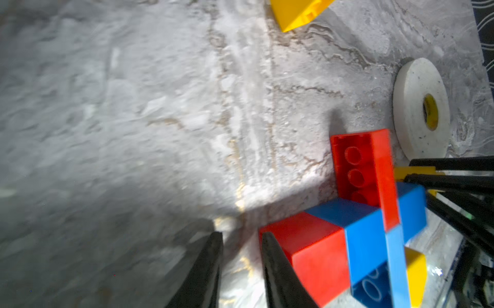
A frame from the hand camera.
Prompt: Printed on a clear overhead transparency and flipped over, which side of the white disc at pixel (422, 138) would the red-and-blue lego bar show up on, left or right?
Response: right

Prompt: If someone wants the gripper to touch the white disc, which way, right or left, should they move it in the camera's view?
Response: right

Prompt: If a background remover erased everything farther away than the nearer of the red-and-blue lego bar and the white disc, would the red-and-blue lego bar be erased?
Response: no

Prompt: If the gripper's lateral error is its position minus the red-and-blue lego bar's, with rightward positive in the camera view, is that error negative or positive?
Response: negative

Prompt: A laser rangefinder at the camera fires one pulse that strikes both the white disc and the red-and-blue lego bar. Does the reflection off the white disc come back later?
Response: yes

